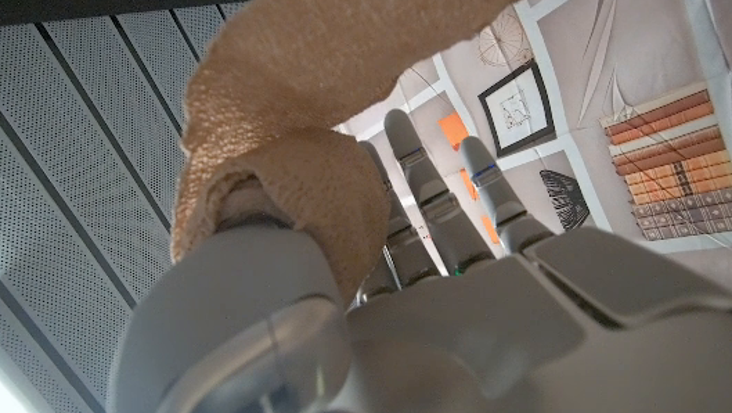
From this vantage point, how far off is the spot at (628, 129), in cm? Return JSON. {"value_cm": 39.1}
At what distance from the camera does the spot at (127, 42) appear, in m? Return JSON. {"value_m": 1.127}
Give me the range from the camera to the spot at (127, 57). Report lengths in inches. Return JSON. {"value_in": 44.1}
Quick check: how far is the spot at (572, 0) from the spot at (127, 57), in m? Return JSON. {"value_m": 1.352}
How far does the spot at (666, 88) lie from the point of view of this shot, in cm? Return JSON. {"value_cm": 34.9}
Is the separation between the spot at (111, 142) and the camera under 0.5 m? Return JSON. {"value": false}
